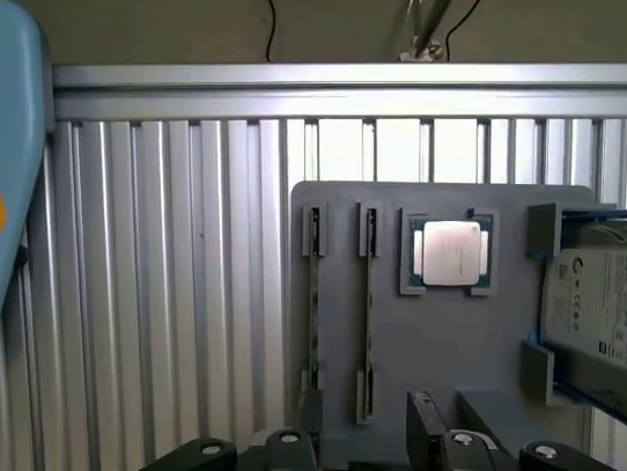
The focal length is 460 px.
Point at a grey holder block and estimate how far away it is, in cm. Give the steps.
Pixel: (538, 360)
Edges: (525, 341), (552, 405)
Apparent span = sqrt((552 - 525)^2 + (405 - 341)^2) = 69 px
True span ≈ 4.6 cm
Distance from the camera = focal length * true span / apparent span = 460 * 4.6 / 69 = 30.7 cm
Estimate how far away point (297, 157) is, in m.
0.31
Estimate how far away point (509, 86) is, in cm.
31.2
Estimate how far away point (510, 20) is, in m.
1.11
